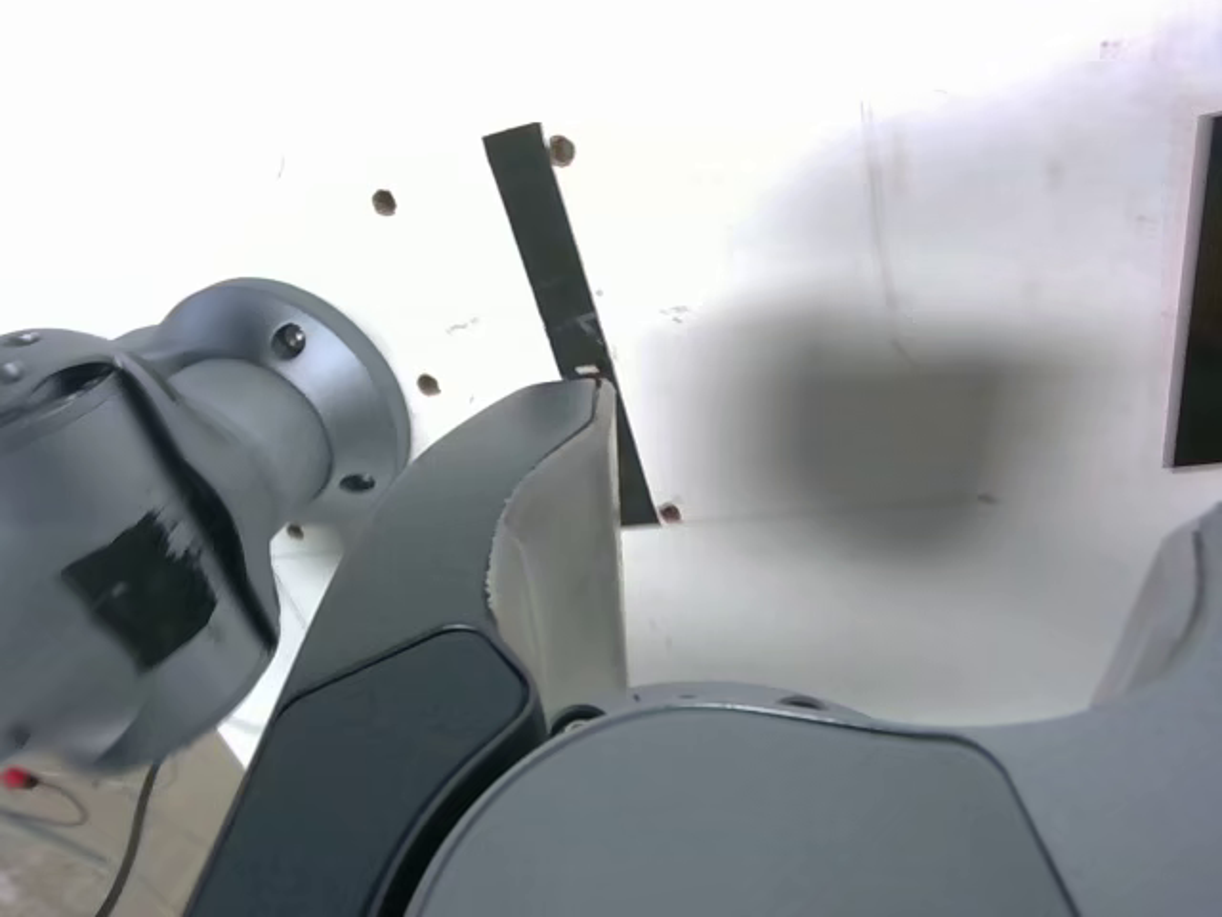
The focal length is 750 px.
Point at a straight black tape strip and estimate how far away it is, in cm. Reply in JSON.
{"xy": [556, 268], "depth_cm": 24.8}
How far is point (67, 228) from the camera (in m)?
0.28
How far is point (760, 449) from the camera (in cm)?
26.6
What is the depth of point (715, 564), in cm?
29.7
